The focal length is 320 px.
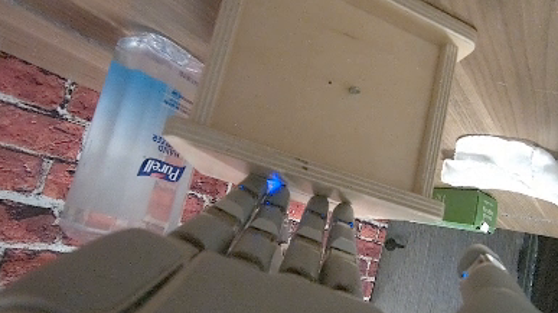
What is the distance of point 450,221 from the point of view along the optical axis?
1.720 ft

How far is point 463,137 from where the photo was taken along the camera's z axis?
0.321 metres

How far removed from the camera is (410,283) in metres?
2.162

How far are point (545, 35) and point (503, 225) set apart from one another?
752mm

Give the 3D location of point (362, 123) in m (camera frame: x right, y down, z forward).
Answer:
(0.041, -0.015, 0.151)

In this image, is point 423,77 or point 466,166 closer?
point 423,77

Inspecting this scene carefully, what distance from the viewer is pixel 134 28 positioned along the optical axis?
0.345 m

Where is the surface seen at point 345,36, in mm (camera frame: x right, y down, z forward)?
(33, -53, 159)

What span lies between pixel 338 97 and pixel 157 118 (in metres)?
0.223

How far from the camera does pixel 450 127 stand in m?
0.311

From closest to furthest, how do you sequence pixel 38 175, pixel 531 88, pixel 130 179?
1. pixel 531 88
2. pixel 130 179
3. pixel 38 175

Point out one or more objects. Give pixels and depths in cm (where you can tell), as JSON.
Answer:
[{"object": "wooden box", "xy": [329, 75]}, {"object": "dispenser bottle", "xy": [127, 134], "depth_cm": 31.8}]

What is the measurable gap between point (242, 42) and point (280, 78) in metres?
0.022

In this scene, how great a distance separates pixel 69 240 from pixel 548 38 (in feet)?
2.385

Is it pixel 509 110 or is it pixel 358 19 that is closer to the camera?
pixel 358 19

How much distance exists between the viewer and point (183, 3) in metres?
0.272

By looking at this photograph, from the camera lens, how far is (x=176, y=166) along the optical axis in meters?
0.345

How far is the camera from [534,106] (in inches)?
8.89
